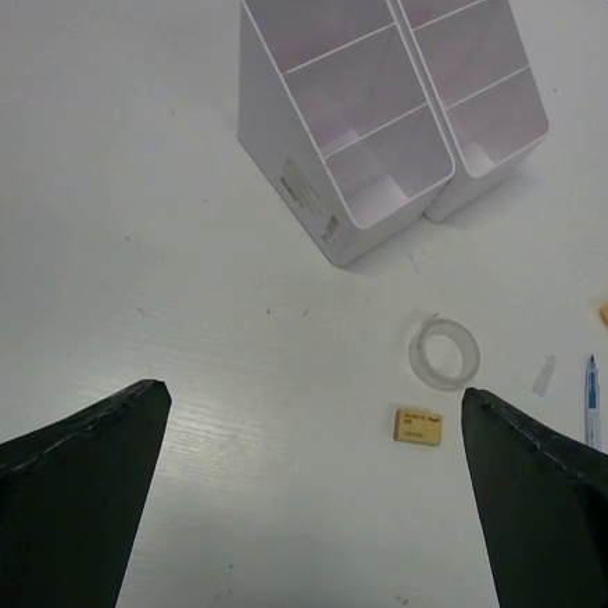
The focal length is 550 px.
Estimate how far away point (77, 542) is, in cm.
10.0
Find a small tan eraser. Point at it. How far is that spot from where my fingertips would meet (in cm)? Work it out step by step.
Where the fingertips would meet: pixel (310, 396), depth: about 14.9 cm
Small tan eraser: pixel (418, 426), depth: about 39.2 cm
Forward = object depth - fingertip depth = 39.2 - 14.9 = 24.3 cm
Right of the fingertips: about 6.7 cm
Down from the fingertips: about 4.9 cm
Distance = sqrt(forward^2 + right^2 + down^2) = sqrt(24.3^2 + 6.7^2 + 4.9^2) = 25.7 cm
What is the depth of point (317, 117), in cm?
39.0
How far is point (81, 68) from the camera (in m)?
0.424
